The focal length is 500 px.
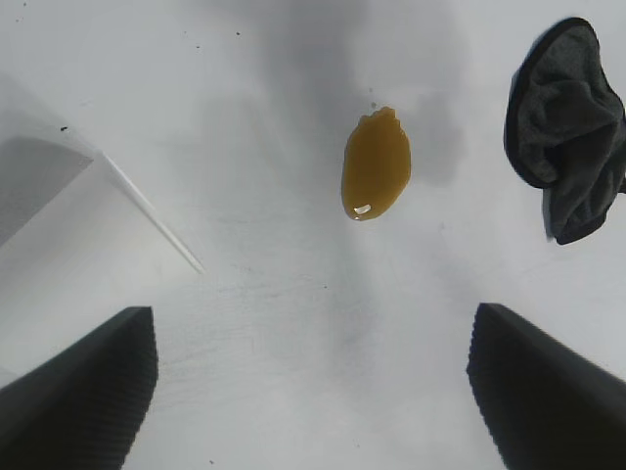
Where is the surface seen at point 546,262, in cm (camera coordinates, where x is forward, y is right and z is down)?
(40.8, 18.2, 3.4)

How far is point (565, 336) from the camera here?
0.43 metres

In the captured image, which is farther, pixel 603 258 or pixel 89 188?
pixel 603 258

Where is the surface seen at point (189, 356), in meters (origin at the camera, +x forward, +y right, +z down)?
(0.278, -0.071, 0.075)

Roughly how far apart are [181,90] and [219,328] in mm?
131

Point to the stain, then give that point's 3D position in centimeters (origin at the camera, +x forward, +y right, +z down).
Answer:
[376,164], at (32.4, 3.6, -3.6)

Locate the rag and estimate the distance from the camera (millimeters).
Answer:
(569, 126), 364 millimeters

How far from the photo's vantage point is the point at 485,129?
1.195ft

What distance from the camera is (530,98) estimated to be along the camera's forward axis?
36.5cm

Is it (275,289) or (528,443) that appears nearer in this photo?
(528,443)

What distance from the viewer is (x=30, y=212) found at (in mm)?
233

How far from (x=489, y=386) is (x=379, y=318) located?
0.743 ft

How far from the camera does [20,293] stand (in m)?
0.23

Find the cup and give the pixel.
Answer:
(44, 175)

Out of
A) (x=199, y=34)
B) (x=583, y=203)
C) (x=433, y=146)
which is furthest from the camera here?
(x=583, y=203)

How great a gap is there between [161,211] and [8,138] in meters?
0.07

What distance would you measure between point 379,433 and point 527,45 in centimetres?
29.7

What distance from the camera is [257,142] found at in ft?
0.93

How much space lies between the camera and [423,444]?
0.37 metres

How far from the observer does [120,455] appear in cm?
10.4
